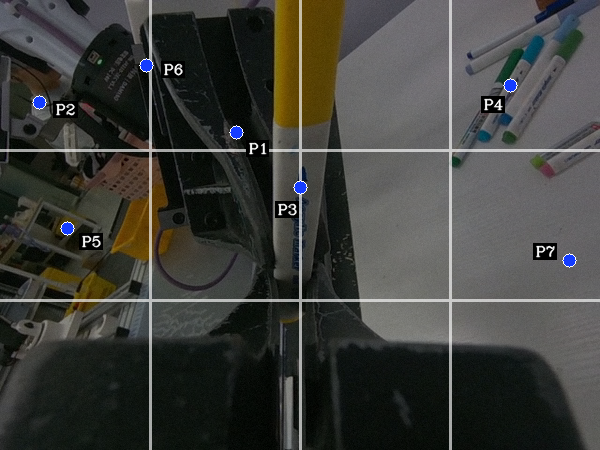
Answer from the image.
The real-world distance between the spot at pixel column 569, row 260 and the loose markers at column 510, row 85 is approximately 19 cm.
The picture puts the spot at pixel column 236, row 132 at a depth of 14 cm.
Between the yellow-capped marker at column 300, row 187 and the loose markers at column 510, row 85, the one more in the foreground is the yellow-capped marker.
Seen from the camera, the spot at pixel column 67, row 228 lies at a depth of 434 cm.
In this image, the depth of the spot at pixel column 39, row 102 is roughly 74 cm.
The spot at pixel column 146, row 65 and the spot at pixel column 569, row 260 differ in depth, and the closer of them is the spot at pixel column 146, row 65.
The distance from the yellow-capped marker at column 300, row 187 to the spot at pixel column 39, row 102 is 87 cm.
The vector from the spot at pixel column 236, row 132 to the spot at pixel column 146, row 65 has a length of 6 cm.
